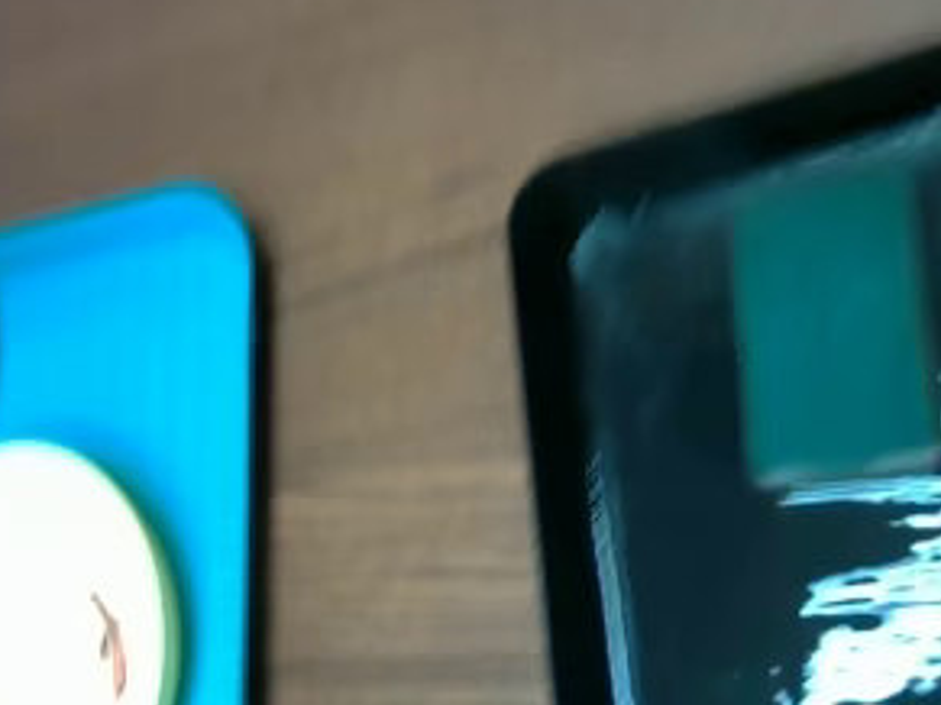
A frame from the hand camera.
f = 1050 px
**Should a person facing the camera turn left to look at the green sponge?**
Yes.

**Which half, bottom or top, does the green sponge occupy after the frame is given a three-quarter turn anticlockwise?**
Bottom.

